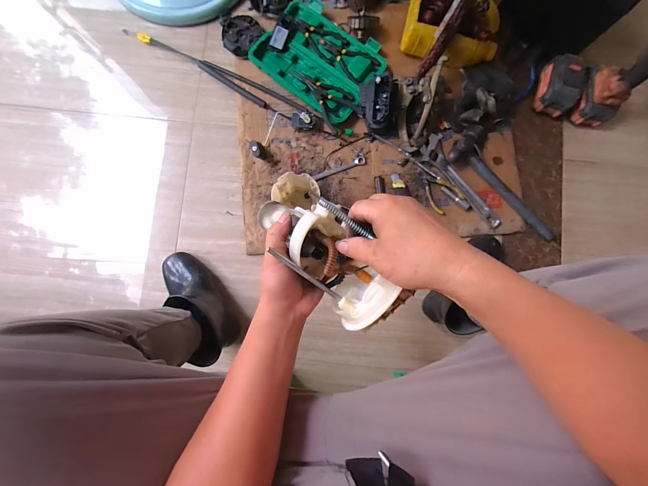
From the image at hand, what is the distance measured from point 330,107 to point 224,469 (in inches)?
28.44

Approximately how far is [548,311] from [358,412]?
231 millimetres

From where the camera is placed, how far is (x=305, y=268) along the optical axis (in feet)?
1.20

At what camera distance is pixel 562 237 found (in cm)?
75.0

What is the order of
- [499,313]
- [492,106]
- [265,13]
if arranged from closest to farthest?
[499,313] → [492,106] → [265,13]

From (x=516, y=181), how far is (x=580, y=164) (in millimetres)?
182

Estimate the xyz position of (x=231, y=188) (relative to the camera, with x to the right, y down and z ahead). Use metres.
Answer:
(-0.231, -0.137, 0.738)

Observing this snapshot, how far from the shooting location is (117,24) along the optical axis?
797mm

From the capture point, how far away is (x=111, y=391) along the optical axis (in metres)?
0.29

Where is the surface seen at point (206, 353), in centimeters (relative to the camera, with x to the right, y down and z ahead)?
(-21.7, 20.5, 54.5)

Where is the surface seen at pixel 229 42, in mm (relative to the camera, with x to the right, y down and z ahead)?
(-243, -513, 757)

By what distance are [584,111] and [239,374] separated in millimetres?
956

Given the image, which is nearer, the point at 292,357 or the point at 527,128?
the point at 292,357

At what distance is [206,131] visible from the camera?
0.75 meters

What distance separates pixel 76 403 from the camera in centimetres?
26.9

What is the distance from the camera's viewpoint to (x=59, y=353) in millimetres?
264

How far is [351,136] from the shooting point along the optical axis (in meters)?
0.75

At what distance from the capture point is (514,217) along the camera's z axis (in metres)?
0.73

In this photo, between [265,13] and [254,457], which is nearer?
[254,457]

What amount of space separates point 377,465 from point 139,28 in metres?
1.10

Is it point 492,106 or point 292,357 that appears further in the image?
point 492,106

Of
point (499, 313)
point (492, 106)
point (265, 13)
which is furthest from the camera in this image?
point (265, 13)

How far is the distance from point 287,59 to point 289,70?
0.094ft
